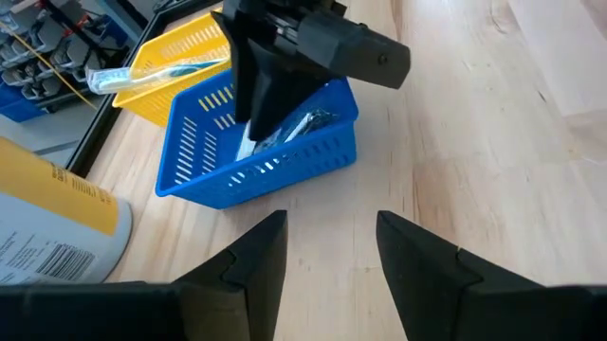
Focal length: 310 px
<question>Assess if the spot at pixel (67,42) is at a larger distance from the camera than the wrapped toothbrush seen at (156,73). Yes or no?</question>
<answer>yes</answer>
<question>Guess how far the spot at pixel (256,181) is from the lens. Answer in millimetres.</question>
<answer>about 228 mm</answer>
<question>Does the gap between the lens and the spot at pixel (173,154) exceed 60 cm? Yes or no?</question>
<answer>no</answer>
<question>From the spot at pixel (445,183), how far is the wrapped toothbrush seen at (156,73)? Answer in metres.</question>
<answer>about 0.310 m</answer>
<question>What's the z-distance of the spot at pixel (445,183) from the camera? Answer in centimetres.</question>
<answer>about 19.9 cm</answer>
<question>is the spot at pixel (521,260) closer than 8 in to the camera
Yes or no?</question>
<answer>yes</answer>
